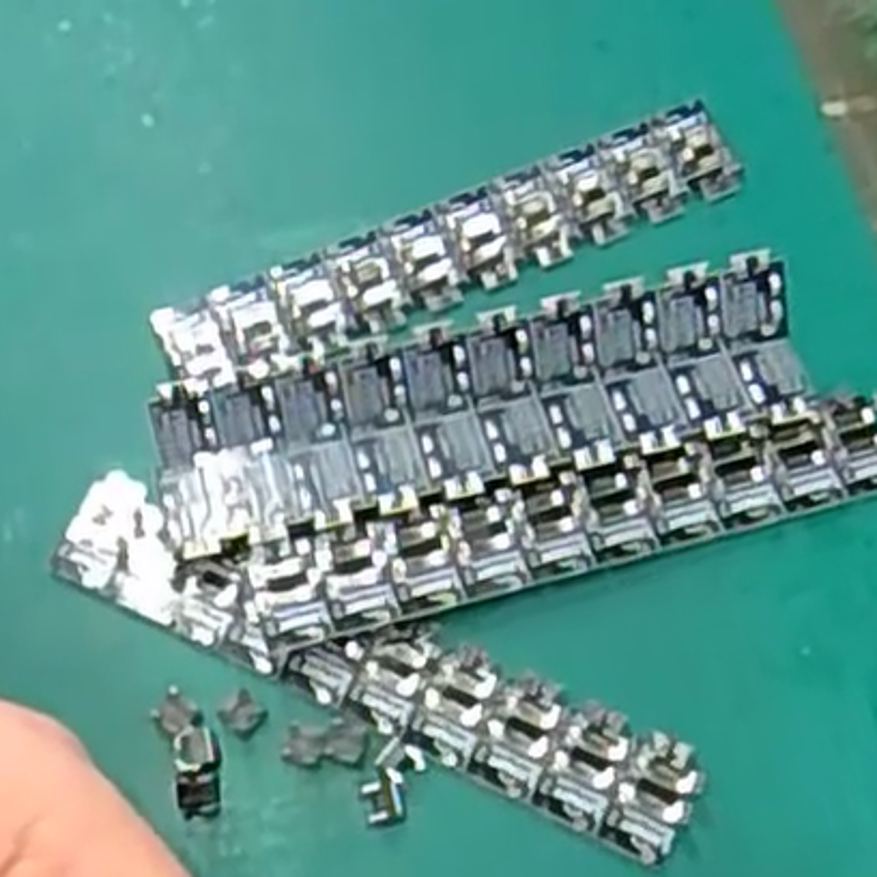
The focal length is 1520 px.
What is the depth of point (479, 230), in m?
0.268
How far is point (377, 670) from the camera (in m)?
0.243
